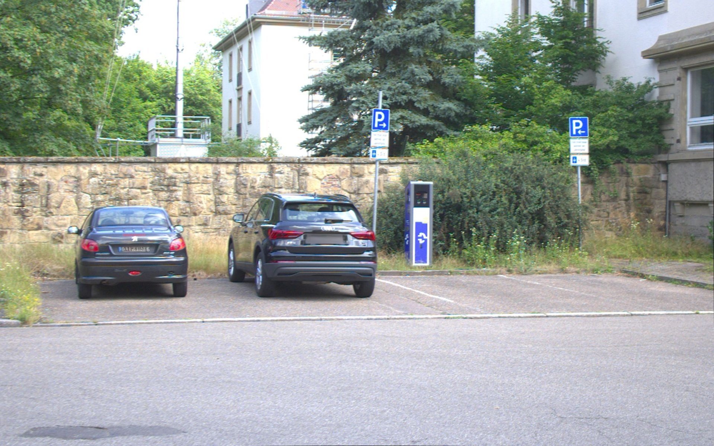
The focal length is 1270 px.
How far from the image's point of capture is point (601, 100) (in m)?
29.8

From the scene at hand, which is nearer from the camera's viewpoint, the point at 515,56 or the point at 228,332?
the point at 228,332

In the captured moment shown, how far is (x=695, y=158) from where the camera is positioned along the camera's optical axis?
28.2m

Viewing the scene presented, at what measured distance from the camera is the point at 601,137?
26466 mm

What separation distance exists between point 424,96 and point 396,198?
4.70m

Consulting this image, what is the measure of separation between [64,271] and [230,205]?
203 inches

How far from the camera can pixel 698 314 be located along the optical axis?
17367 mm

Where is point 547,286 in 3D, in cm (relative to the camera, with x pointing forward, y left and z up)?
(2157, -326, -114)

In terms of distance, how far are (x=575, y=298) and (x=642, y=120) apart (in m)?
11.1

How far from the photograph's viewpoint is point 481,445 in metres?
7.50

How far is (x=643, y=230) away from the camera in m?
29.1

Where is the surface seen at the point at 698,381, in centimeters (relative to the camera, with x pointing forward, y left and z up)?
(1015, -274, -129)

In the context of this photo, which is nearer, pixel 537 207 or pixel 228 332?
pixel 228 332

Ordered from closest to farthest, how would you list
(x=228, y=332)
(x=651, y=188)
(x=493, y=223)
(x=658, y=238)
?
(x=228, y=332) → (x=493, y=223) → (x=658, y=238) → (x=651, y=188)

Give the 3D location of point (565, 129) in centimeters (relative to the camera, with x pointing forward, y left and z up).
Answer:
(2844, -471, 197)

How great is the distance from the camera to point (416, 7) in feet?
99.4

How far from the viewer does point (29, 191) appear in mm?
25815

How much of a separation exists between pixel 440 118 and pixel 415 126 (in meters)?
1.00

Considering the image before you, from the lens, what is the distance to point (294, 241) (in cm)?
1897

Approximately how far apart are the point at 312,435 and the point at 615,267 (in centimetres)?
1822

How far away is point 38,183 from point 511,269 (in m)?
9.67

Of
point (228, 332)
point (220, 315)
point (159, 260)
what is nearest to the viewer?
point (228, 332)

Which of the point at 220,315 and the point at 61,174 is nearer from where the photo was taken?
the point at 220,315
